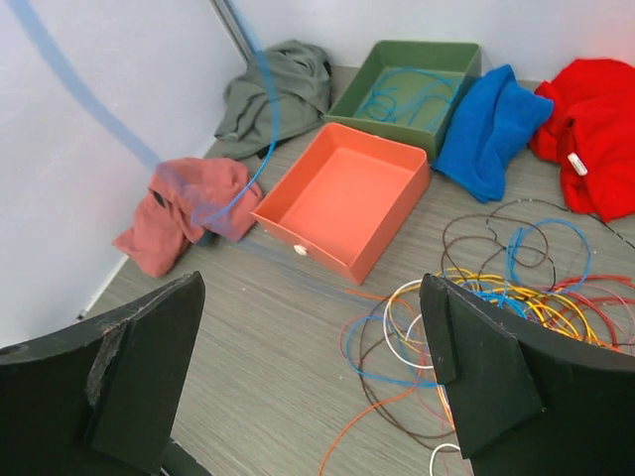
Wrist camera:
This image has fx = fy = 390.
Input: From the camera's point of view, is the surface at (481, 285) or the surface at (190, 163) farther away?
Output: the surface at (190, 163)
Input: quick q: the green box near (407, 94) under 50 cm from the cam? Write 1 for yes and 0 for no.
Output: 0
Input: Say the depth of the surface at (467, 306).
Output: 10.8 cm
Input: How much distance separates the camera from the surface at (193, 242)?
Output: 62.1 cm
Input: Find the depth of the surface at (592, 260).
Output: 43.9 cm
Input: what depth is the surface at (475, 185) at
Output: 50.3 cm
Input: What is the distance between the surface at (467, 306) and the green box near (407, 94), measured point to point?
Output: 63.0 cm
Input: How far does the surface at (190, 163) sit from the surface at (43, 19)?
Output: 28.5 cm
